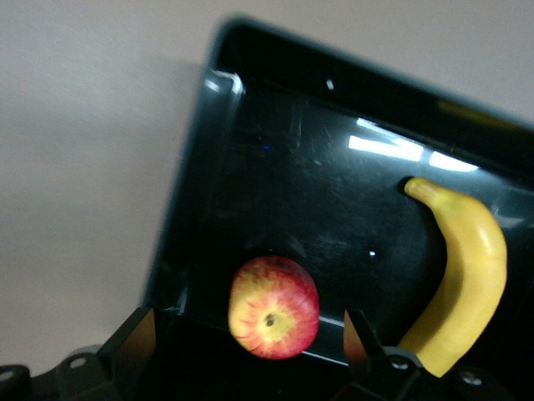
The estimated width of the small round red-yellow apple is 0.06 metres.
From where the picture was taken, the small round red-yellow apple is about 0.22 metres away.
